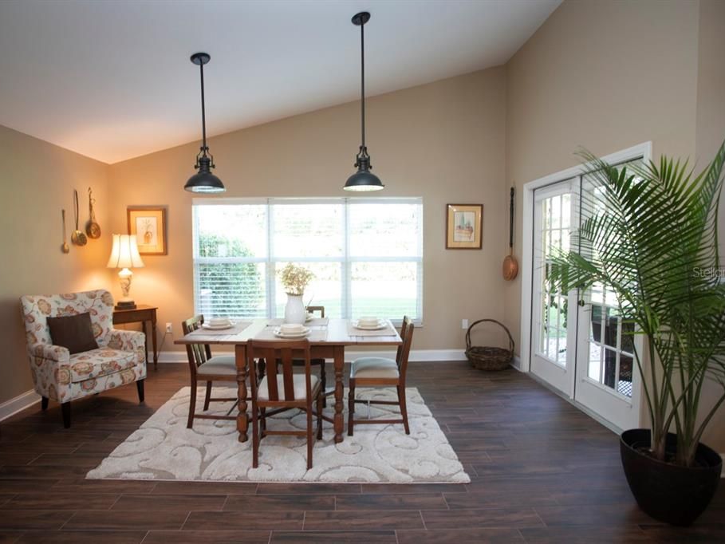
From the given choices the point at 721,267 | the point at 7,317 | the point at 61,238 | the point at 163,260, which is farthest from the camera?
the point at 163,260

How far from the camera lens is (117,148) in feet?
14.3

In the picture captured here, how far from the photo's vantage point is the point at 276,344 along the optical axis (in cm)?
242

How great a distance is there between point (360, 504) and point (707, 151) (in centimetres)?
284

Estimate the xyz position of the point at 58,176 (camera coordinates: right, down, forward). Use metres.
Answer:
(-3.05, -0.96, 3.89)

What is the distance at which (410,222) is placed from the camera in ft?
16.3

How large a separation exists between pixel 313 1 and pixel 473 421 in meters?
3.32

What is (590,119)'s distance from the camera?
11.0 feet

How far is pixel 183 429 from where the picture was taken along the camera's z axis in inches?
121

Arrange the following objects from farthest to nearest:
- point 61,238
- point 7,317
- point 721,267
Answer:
point 61,238
point 7,317
point 721,267

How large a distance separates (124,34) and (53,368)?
2514mm

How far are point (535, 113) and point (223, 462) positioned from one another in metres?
4.28

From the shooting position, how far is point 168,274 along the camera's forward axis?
15.8ft

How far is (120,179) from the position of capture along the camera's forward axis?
4744 mm

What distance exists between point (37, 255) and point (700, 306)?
193 inches

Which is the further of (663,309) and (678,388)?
(678,388)

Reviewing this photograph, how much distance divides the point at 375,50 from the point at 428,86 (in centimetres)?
138

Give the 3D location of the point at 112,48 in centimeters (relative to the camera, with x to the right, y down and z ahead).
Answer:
(-169, -151, 264)

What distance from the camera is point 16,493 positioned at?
2.25 metres

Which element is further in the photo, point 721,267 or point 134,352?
point 134,352

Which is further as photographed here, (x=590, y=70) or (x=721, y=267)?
(x=590, y=70)

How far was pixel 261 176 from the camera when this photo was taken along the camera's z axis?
4804mm

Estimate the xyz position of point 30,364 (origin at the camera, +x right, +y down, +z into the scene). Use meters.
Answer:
(-2.82, 0.79, 3.29)
